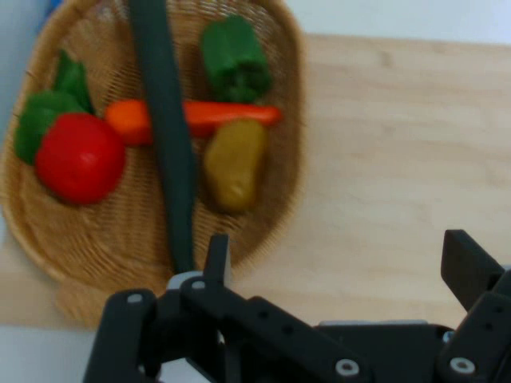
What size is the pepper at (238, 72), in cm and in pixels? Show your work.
True span: about 9.0 cm
Endpoints: (219, 20), (249, 102)
Span in the image = sqrt((249 - 219)^2 + (102 - 20)^2) = 87 px
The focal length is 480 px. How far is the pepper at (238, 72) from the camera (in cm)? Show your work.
Distance = focal length * true span / span in the image = 480 * 9.0 / 87 = 49.7 cm
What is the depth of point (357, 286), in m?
0.439
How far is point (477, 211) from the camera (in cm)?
47.4
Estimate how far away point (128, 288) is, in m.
0.419
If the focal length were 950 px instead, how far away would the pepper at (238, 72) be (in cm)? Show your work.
Distance = focal length * true span / span in the image = 950 * 9.0 / 87 = 98.3 cm
